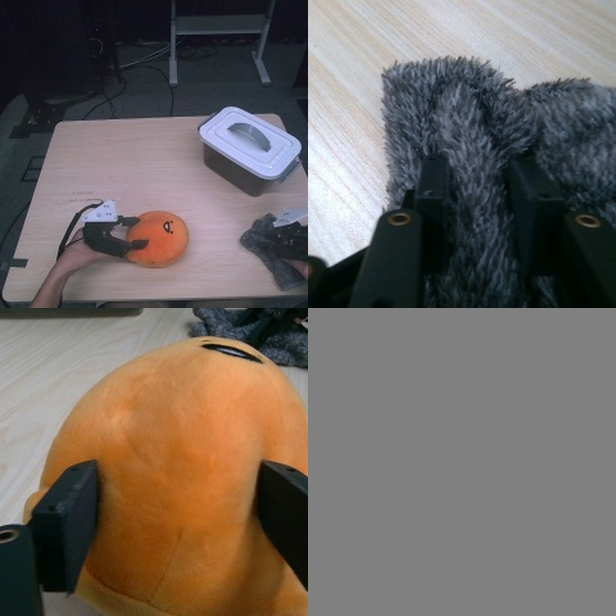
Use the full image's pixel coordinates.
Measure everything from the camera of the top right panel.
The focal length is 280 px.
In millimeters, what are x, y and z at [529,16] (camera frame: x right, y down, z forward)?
(33, -69, 140)

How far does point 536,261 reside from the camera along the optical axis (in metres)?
0.07

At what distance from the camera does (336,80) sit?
0.427 feet

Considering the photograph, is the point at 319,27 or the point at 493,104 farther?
the point at 319,27

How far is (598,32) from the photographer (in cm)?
13.6

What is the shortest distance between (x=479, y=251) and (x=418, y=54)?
3.85 inches

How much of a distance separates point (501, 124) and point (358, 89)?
3.08 inches

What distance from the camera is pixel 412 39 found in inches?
5.39

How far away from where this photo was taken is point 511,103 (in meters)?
0.08

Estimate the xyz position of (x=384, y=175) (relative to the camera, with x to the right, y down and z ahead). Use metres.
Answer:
(-0.033, 0.009, 0.116)

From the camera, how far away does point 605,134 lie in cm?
8.6

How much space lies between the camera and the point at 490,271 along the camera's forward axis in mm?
77

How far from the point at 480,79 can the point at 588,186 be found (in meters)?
0.04

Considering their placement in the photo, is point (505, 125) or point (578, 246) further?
point (505, 125)

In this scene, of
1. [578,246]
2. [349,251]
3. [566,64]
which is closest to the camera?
[578,246]

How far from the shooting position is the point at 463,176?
0.263ft
